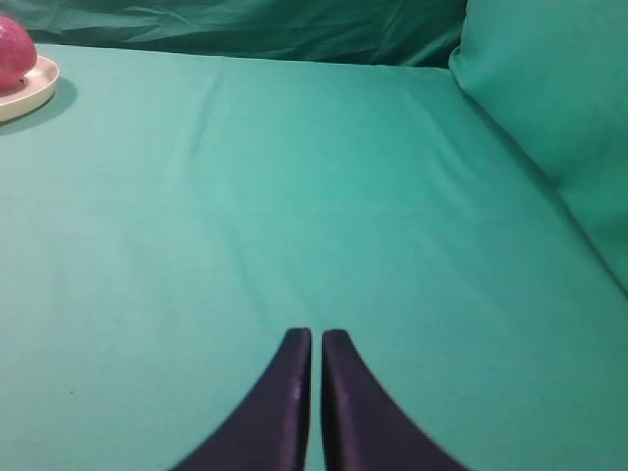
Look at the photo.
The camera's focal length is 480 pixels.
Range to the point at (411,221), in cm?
The point at (411,221) appears at a camera distance of 39.3 cm.
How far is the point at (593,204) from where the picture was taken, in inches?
In camera coordinates, the point at (593,204) has a depth of 14.7 in.
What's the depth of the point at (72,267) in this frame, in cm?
Looking through the camera, the point at (72,267) is about 33.3 cm away.
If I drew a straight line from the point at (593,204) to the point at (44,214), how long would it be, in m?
The straight-line distance between the point at (593,204) and the point at (44,214) is 0.421 m.
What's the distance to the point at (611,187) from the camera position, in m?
In camera coordinates, the point at (611,187) has a depth of 0.355 m.
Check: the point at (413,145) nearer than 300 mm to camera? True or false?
false
